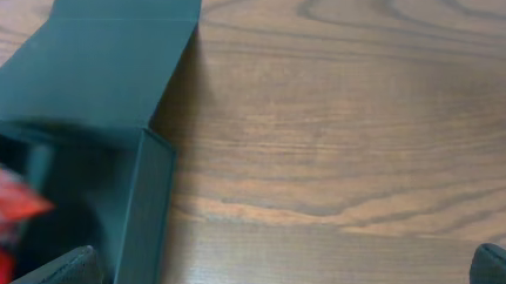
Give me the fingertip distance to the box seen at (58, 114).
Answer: 34.4 centimeters
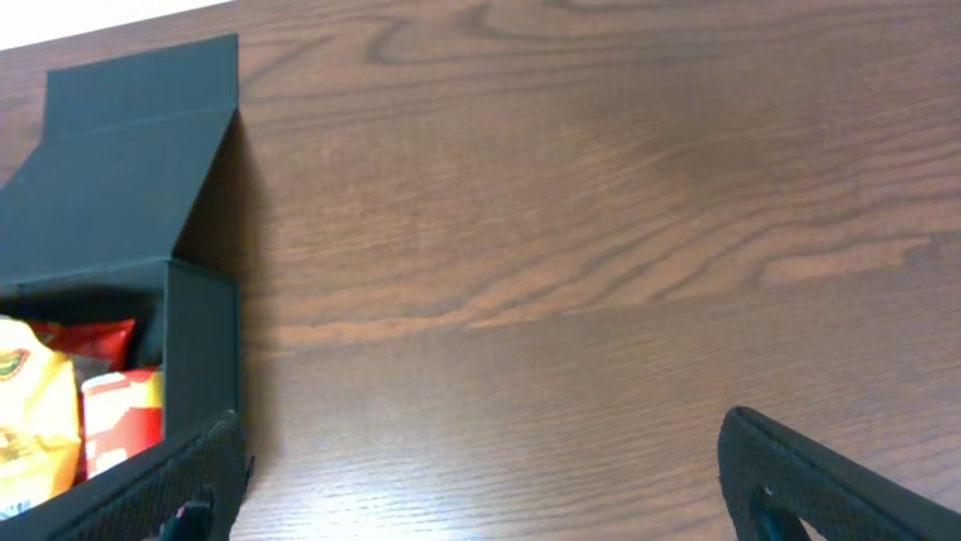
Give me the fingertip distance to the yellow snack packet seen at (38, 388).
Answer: 38.3 centimeters
